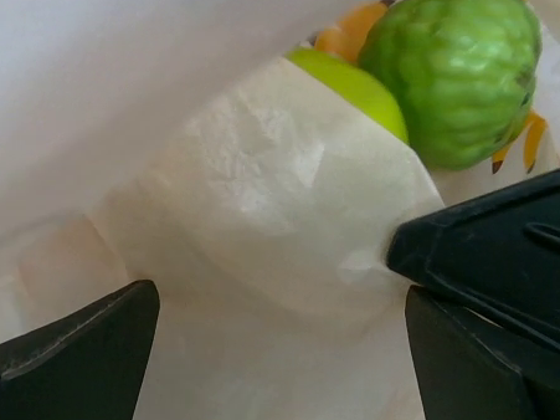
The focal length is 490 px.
Operator: Which object lies further away from the lens, the bumpy fruit or pixel 121,359?
Robot: the bumpy fruit
Operator: How far away from the viewer does pixel 42,199 sit?
Robot: about 163 millimeters
Operator: what depth is pixel 56,357 at
Robot: about 90 millimeters
